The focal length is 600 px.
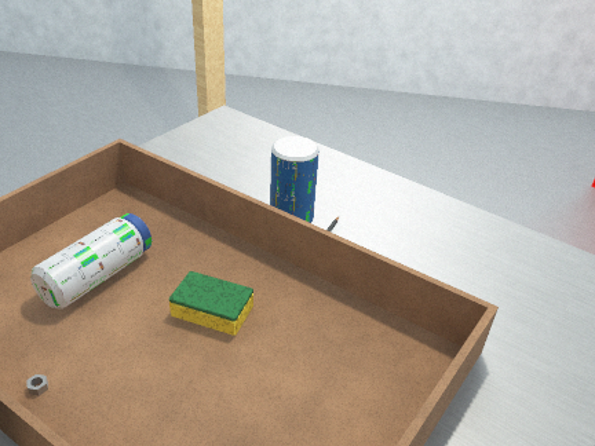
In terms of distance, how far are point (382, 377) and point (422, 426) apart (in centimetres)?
13.0

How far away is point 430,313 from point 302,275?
17.5cm

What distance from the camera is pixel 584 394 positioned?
2.156ft

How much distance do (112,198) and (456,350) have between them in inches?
21.61

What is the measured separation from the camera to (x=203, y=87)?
2.08 m

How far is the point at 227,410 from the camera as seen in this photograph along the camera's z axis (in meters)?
0.61

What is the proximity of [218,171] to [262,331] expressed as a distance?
372 millimetres

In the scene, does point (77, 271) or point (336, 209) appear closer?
point (77, 271)

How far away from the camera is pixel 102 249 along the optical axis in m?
0.73

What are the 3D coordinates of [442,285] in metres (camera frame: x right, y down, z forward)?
(0.164, 0.071, 0.677)

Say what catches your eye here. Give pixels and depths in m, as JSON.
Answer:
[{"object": "can", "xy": [294, 176], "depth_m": 0.813}, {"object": "sponge", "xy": [211, 302], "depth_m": 0.695}, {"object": "jar", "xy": [90, 260], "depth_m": 0.712}]

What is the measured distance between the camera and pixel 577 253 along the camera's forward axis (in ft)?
2.82

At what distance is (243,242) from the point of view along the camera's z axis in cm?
83.7

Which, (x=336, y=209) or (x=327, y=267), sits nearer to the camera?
(x=327, y=267)

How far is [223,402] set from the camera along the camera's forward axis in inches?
24.29

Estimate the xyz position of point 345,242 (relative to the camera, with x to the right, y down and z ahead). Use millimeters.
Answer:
(58, 25, 732)

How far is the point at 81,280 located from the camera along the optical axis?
2.301 ft
